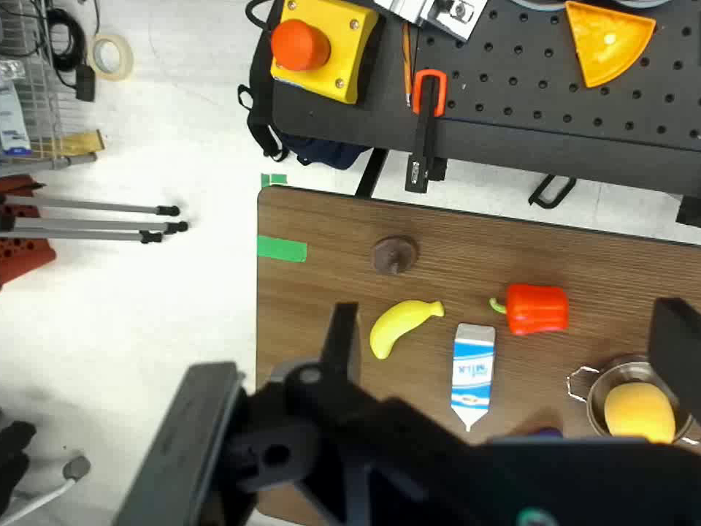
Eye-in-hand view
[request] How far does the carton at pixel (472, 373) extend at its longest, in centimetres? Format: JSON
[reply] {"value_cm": 11.3}
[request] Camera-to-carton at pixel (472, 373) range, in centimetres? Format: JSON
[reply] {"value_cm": 54.5}
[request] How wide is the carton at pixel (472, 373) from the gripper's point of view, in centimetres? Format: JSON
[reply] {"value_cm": 4.2}
